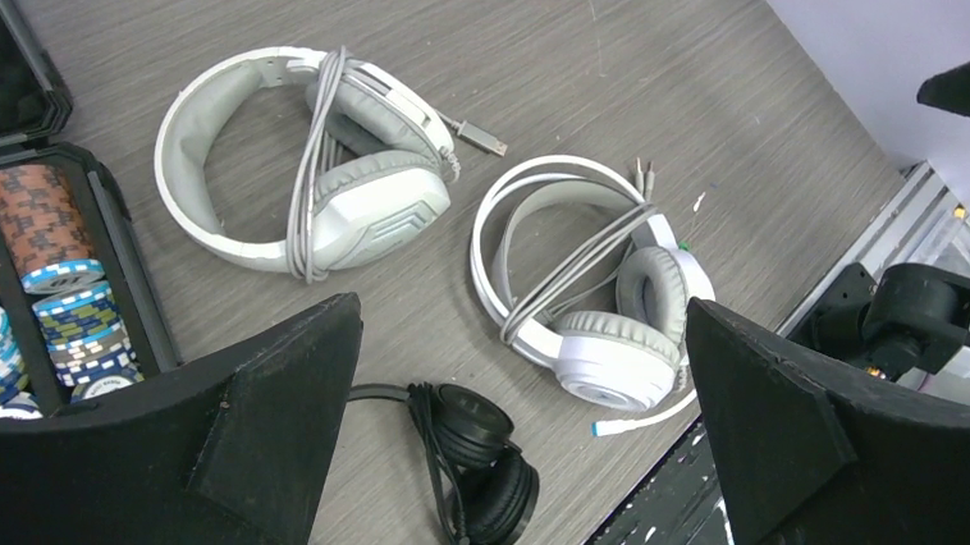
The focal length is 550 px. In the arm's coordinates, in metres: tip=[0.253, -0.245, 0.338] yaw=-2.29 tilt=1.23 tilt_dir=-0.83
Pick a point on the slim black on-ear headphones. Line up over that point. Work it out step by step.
Slim black on-ear headphones: at (465, 426)
Spot straight below the gripper: (404, 388)
Offset right in the picture: about 0.041 m
Offset up in the picture: about -0.026 m
Picture right, in the arm's axes = (cos(yaw), sin(yaw)) = (cos(-2.29), sin(-2.29)) = (-0.659, -0.752)
Picture up, in the arm's axes = (-sin(yaw), cos(yaw)) = (0.752, -0.659)
Move = offset right * picture right + offset up * picture up = 0.041 * (-0.659, -0.752) + (-0.026) * (0.752, -0.659) = (-0.047, -0.014) m
Goal = tip + move = (0.253, -0.245) + (-0.047, -0.014) = (0.206, -0.259) m
Length of the move = sqrt((-0.047)^2 + (-0.014)^2) = 0.049 m
Already lined up (within 0.02 m)? 0.049 >= 0.02, so no
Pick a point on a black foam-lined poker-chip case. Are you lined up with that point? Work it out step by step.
Black foam-lined poker-chip case: at (27, 90)
Spot straight below the gripper: (404, 388)
Offset right in the picture: about -0.258 m
Offset up in the picture: about 0.177 m
Picture right, in the arm's axes = (cos(yaw), sin(yaw)) = (cos(-2.29), sin(-2.29)) = (-0.659, -0.752)
Picture up, in the arm's axes = (-sin(yaw), cos(yaw)) = (0.752, -0.659)
Move = offset right * picture right + offset up * picture up = -0.258 * (-0.659, -0.752) + 0.177 * (0.752, -0.659) = (0.303, 0.077) m
Goal = tip + move = (0.253, -0.245) + (0.303, 0.077) = (0.556, -0.168) m
Length of the move = sqrt(0.303^2 + 0.077^2) = 0.313 m
Lined up (within 0.02 m)? 0.313 >= 0.02, so no
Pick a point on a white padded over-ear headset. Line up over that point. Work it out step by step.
White padded over-ear headset: at (612, 353)
Spot straight below the gripper: (404, 388)
Offset right in the picture: about 0.141 m
Offset up in the picture: about 0.025 m
Picture right, in the arm's axes = (cos(yaw), sin(yaw)) = (cos(-2.29), sin(-2.29)) = (-0.659, -0.752)
Picture up, in the arm's axes = (-sin(yaw), cos(yaw)) = (0.752, -0.659)
Move = offset right * picture right + offset up * picture up = 0.141 * (-0.659, -0.752) + 0.025 * (0.752, -0.659) = (-0.074, -0.123) m
Goal = tip + move = (0.253, -0.245) + (-0.074, -0.123) = (0.179, -0.368) m
Length of the move = sqrt((-0.074)^2 + (-0.123)^2) = 0.144 m
Already lined up (within 0.02 m)? 0.144 >= 0.02, so no
